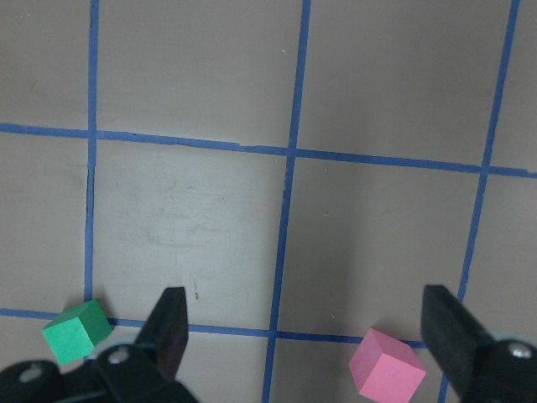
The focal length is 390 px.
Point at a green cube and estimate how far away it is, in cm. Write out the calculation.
Position in the image: (80, 327)
Opposite edges: (66, 310), (89, 354)
Size in pixels = sqrt((89 - 66)^2 + (354 - 310)^2) = 50 px
True size ≈ 6.1 cm
Distance = focal length * true size / size in pixels = 390 * 6.1 / 50 = 47.6 cm
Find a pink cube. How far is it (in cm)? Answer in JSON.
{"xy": [388, 373], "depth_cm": 46.2}
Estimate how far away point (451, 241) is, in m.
0.49
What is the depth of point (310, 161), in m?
0.47
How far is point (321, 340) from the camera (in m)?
0.51
